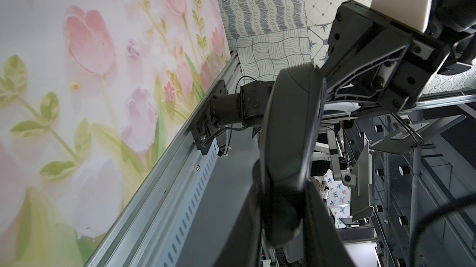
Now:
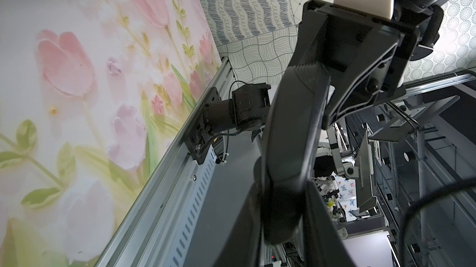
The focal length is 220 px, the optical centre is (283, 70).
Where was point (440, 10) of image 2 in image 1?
moved
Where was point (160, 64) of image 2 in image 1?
[175, 51]
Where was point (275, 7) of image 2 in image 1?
[288, 7]
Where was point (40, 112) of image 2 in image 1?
[63, 86]
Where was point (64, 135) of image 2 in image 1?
[83, 111]
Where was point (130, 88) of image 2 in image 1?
[146, 72]
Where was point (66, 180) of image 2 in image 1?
[82, 155]
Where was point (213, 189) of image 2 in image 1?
[214, 181]
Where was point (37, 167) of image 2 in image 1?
[57, 139]
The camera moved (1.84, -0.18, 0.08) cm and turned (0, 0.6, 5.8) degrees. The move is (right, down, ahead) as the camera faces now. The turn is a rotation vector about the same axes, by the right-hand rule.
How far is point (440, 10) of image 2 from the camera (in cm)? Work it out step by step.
In image 1: it moved, so can't triangulate
Estimated depth ≈ 25.8 cm
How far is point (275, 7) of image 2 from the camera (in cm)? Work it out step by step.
In image 1: (288, 7)
Lens distortion: small
Corrected for the turn = (288, 7) rotated by (0, -0.6, -5.8) degrees = (279, 7)
Parallax in x = 279 - 275 = 4 px, too small to triangulate
Estimated depth ≈ 73.9 cm
